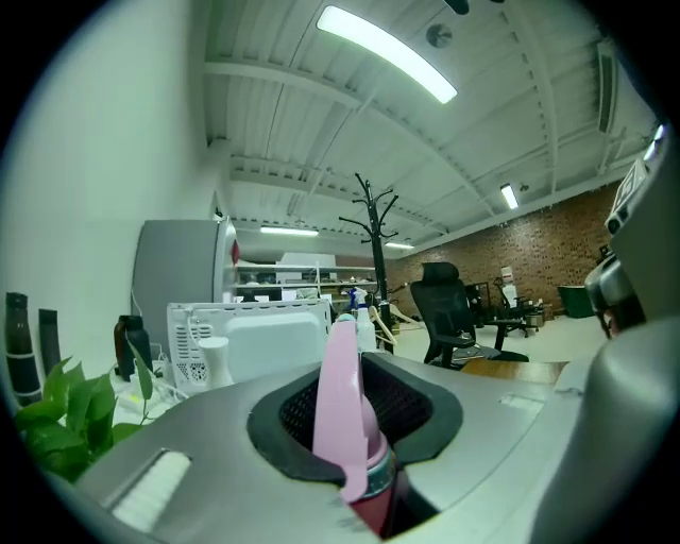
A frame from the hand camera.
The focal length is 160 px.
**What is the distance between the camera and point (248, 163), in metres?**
1.730 metres

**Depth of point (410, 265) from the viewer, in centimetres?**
476.2 centimetres

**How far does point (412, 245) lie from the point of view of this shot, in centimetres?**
446.2 centimetres

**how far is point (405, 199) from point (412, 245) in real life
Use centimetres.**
192.3 centimetres

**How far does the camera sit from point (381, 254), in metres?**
0.845 metres

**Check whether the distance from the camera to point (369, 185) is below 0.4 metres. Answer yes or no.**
no

